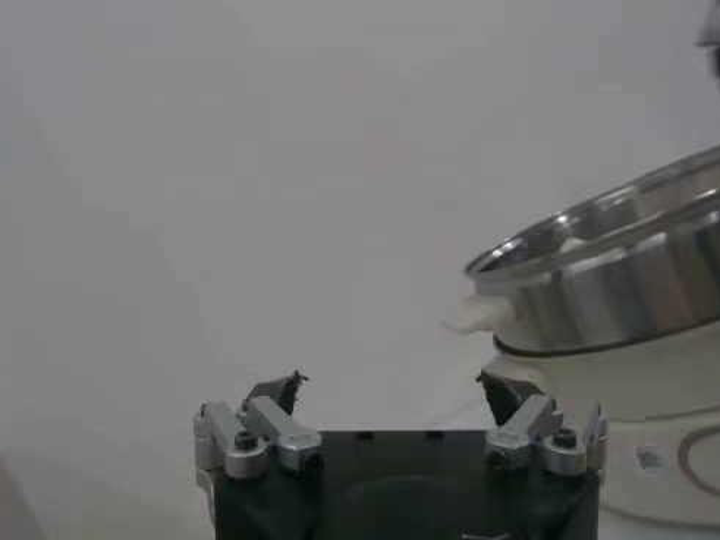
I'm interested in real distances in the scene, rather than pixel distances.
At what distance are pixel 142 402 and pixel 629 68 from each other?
34.51 inches

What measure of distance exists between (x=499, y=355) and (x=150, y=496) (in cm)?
56.0

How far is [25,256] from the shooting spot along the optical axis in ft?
2.131

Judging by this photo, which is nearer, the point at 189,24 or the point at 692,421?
the point at 692,421

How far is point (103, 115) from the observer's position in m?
0.648

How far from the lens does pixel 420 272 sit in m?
0.708

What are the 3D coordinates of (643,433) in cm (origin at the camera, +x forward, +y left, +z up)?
(31.4, -18.7, -10.8)

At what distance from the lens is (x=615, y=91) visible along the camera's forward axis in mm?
731

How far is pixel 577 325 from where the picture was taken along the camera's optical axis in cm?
32.1

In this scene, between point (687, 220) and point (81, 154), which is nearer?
point (687, 220)

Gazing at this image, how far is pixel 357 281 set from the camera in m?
0.699

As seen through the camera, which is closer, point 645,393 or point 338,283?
point 645,393

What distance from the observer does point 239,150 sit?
0.671 m

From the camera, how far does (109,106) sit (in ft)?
2.125

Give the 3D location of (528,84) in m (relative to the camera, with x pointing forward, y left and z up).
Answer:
(0.714, -0.252, 0.276)

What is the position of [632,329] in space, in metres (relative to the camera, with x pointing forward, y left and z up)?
(0.300, -0.172, -0.037)

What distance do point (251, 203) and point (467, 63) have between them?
372 mm

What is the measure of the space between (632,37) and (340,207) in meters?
0.524

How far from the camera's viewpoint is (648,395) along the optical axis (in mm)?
306

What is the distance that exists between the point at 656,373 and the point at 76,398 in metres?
0.695

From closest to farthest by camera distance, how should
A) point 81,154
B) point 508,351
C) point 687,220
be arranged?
point 687,220
point 508,351
point 81,154

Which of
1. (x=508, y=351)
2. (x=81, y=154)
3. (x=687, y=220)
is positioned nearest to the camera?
(x=687, y=220)

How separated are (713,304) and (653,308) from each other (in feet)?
0.102
